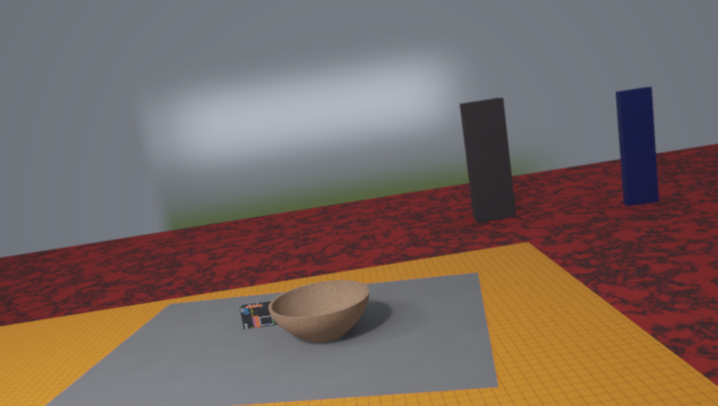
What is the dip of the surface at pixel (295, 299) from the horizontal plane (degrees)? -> 66°
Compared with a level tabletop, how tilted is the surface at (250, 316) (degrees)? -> 90°
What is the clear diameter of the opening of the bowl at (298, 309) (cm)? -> 14.9 cm
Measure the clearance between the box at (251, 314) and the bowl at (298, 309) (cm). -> 3.2 cm
